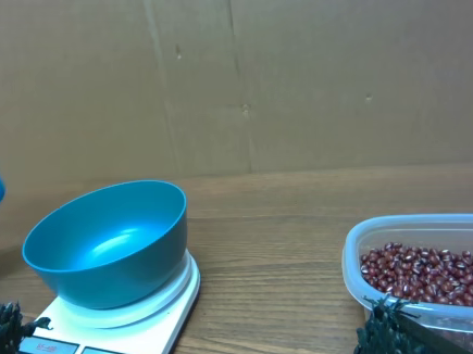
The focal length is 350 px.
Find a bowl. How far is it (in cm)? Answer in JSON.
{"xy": [103, 249], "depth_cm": 42.1}
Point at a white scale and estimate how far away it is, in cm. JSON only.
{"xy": [103, 349], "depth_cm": 30.9}
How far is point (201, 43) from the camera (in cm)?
57.5
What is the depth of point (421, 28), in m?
0.472
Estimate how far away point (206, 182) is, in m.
0.648
